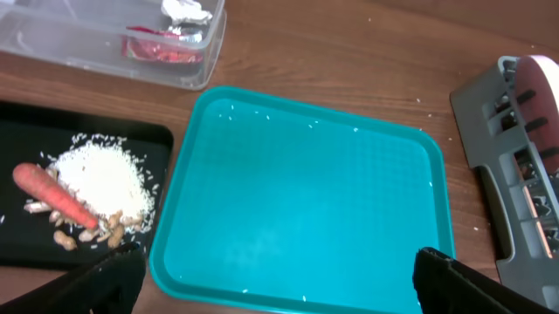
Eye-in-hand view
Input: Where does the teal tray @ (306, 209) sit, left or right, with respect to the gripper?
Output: right
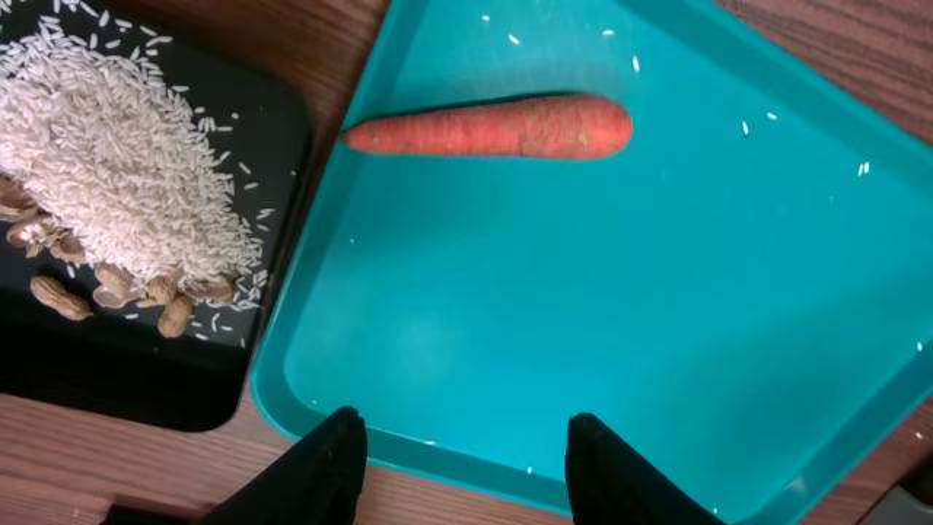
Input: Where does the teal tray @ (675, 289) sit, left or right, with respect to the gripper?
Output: right
